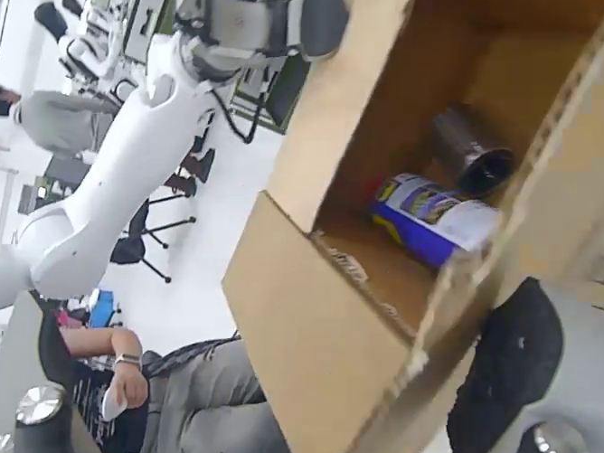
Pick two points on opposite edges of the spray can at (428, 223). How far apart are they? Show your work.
Actual size ≈ 6.3 cm
Edges: (415, 255), (443, 188)
Apparent size = √((443 − 415)² + (255 − 188)²) = 73 px
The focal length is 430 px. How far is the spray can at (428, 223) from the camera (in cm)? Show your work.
Distance from the camera = focal length × actual size ÷ apparent size = 430 × 6.3 ÷ 73 = 37.1 cm
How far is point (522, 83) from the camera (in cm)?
37.7
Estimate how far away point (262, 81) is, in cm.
215.2
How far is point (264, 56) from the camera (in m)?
0.40
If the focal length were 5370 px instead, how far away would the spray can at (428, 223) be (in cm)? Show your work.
Distance from the camera = focal length × actual size ÷ apparent size = 5370 × 6.3 ÷ 73 = 463.4 cm
